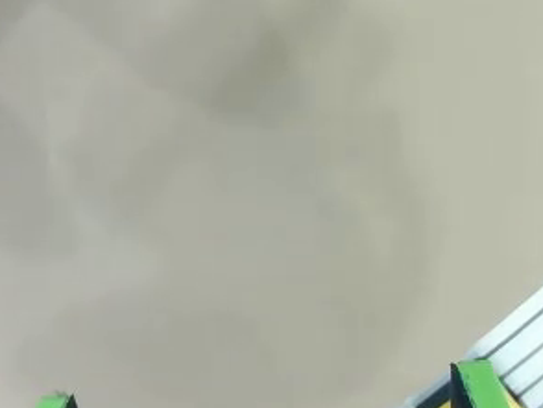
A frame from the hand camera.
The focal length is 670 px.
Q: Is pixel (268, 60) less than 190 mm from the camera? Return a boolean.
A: False
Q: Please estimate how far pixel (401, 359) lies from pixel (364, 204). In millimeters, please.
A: 101
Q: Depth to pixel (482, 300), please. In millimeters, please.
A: 370
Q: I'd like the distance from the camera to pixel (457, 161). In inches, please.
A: 13.4
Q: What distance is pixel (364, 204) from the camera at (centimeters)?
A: 34.5
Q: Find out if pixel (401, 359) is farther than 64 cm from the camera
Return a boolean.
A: False
